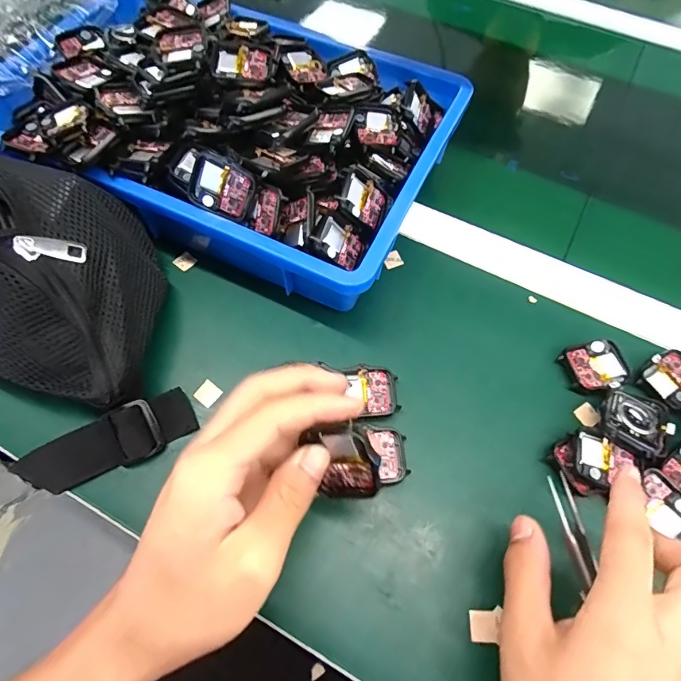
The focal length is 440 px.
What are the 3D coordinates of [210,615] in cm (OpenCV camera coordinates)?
(-5.4, 11.4, 18.2)

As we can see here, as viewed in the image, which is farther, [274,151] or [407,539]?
[274,151]

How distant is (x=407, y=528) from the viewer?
280mm

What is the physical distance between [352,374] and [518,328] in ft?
0.466

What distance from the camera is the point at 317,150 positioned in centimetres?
32.6

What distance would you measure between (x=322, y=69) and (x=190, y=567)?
0.371m

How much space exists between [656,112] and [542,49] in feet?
4.452

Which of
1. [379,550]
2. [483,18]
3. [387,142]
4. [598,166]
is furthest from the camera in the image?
[598,166]

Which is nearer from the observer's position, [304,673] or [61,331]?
[61,331]

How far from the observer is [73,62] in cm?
34.0

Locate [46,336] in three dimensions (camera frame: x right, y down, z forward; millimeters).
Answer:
(-185, -3, 275)

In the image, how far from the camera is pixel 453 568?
0.269m

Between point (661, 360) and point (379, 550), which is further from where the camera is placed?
point (661, 360)

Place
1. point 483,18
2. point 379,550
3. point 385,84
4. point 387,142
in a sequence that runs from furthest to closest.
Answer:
point 483,18 > point 385,84 > point 387,142 > point 379,550

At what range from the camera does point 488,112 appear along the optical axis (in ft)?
3.314

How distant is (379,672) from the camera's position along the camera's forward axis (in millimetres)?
241

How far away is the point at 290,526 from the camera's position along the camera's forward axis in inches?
8.06

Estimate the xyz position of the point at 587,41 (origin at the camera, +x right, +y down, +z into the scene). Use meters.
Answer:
(0.576, -0.699, 1.021)

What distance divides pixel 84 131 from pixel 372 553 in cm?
35.5

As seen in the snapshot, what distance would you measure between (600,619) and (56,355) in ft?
1.085

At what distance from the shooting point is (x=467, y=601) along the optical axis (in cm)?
26.0

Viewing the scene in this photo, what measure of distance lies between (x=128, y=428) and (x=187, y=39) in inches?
11.08

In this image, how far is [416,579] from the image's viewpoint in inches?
10.46
